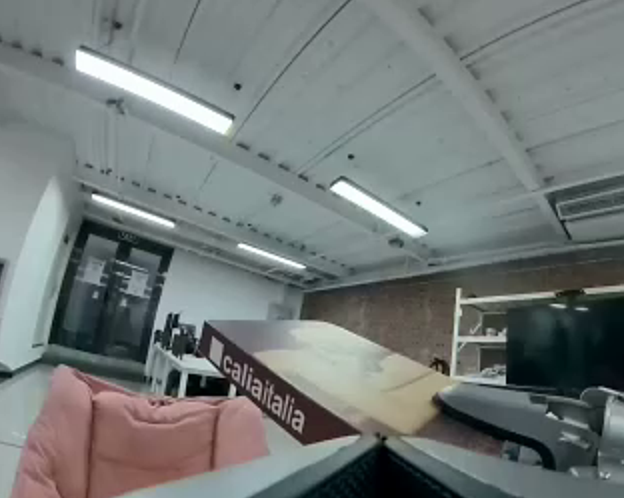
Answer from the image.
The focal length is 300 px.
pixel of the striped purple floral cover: no striped purple floral cover in view
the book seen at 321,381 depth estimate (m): 0.20
